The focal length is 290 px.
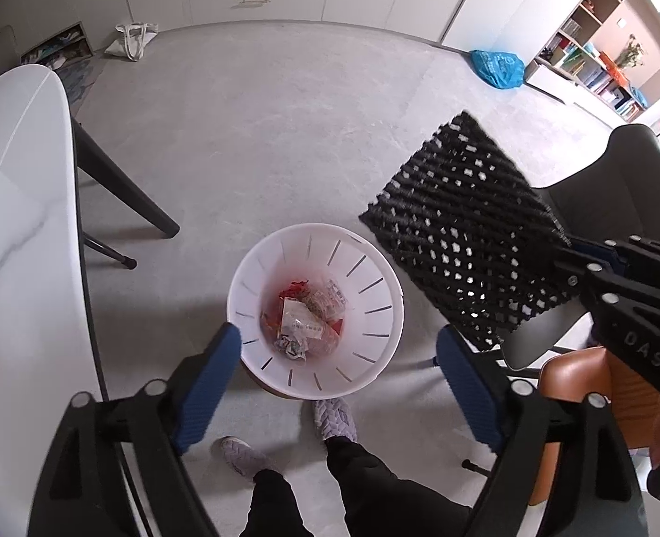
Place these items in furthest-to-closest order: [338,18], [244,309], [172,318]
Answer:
[338,18], [172,318], [244,309]

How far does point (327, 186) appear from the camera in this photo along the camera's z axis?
1029mm

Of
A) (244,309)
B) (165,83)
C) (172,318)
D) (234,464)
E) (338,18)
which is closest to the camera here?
(244,309)

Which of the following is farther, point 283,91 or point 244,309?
point 283,91

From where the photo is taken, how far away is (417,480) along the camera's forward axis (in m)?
0.81

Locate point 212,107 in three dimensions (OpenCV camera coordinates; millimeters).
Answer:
(-515, -690, 1044)

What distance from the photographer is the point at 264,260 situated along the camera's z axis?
45.4cm

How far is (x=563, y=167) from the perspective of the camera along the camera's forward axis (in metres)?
1.36

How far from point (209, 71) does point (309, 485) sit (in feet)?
5.86

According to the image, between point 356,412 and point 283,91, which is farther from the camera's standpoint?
point 283,91

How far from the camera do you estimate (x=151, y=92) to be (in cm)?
102.4

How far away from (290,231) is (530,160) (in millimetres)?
1588

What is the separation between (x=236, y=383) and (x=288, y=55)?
1.49m

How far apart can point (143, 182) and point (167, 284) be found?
0.43m

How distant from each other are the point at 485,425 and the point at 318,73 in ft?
4.87

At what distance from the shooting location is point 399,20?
1.23 m

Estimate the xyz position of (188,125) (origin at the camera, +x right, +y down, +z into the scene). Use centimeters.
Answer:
(-60.1, -59.0, 100.7)

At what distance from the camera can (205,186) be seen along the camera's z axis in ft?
3.14

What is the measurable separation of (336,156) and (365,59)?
0.72m

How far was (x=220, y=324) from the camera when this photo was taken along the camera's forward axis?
857 millimetres

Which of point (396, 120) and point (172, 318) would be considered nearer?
point (172, 318)

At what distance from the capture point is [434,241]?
14.8 centimetres

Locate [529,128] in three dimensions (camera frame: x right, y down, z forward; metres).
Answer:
(1.276, -0.886, 1.376)
